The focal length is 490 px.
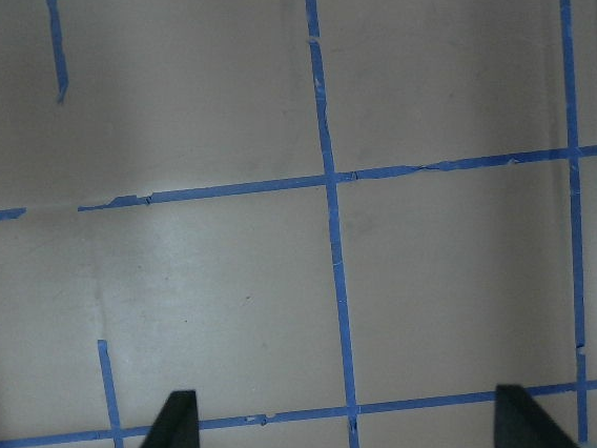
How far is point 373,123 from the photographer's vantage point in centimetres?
46.9

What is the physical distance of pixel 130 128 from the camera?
47.3 centimetres

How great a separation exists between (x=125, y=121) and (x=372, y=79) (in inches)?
9.45

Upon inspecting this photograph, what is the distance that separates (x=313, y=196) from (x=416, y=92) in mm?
140

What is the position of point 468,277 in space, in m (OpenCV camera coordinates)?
(0.170, 0.053, 0.486)

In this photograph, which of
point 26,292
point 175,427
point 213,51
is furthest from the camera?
point 26,292

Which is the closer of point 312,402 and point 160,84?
point 160,84

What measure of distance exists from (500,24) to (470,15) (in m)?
0.030

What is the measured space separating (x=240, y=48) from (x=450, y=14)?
20.0 centimetres

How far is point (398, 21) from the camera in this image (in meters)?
0.457

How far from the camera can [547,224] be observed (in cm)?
47.8

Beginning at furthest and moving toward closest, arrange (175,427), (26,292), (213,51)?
1. (26,292)
2. (213,51)
3. (175,427)

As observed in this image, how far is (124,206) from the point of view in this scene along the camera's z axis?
1.584 feet

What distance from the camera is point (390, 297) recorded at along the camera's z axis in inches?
19.29

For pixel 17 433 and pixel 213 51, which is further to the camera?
pixel 17 433

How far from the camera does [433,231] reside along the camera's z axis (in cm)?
48.1

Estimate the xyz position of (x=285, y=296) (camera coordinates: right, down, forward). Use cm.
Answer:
(-1.3, 7.2, 49.2)

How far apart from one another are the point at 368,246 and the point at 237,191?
0.460ft

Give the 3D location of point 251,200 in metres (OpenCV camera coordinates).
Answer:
(-0.046, -0.023, 0.480)

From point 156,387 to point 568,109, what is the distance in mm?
493

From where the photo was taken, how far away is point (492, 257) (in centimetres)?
48.3

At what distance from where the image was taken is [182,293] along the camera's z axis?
493mm

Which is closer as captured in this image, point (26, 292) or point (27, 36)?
point (27, 36)
